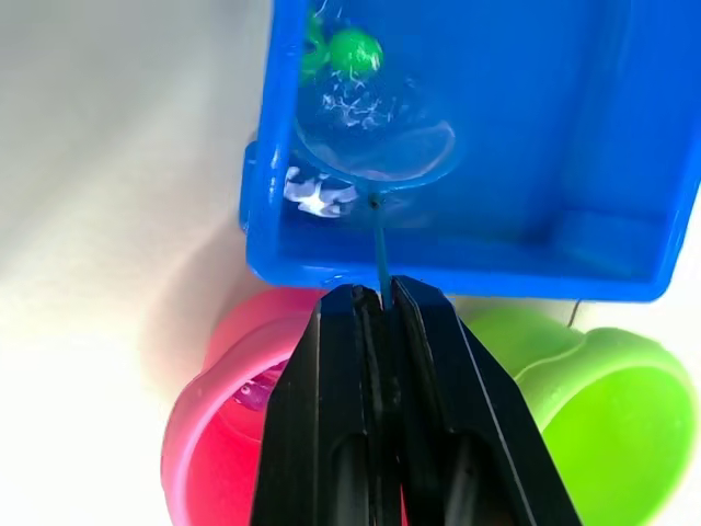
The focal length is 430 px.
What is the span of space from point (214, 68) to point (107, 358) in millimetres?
145

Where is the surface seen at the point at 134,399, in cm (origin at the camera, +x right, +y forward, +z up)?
(-10.7, 21.1, -7.0)

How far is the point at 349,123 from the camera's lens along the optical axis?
0.619 ft

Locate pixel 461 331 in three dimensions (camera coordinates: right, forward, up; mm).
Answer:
(18, 68, -11)

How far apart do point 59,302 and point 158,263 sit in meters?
0.05

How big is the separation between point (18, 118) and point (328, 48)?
133 millimetres

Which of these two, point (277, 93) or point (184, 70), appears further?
point (184, 70)

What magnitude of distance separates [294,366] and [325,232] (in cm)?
12.7

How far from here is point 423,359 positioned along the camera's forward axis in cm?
6.4

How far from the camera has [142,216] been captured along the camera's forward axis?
7.72 inches

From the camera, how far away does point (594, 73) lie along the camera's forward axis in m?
0.22

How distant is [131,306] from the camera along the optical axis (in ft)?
0.66

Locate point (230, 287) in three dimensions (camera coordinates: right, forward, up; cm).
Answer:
(-5.9, 21.3, -1.4)

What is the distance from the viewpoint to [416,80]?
0.19 meters

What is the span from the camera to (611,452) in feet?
0.73

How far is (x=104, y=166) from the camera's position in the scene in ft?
0.62

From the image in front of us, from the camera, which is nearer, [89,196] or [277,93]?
[277,93]

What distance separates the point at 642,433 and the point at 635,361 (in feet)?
0.20

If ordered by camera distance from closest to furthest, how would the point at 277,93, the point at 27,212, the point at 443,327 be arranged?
the point at 443,327 → the point at 277,93 → the point at 27,212

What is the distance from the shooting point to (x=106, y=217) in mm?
192

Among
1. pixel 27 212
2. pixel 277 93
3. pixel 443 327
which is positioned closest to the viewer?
pixel 443 327

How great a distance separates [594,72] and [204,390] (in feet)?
0.79

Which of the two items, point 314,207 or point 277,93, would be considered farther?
point 314,207
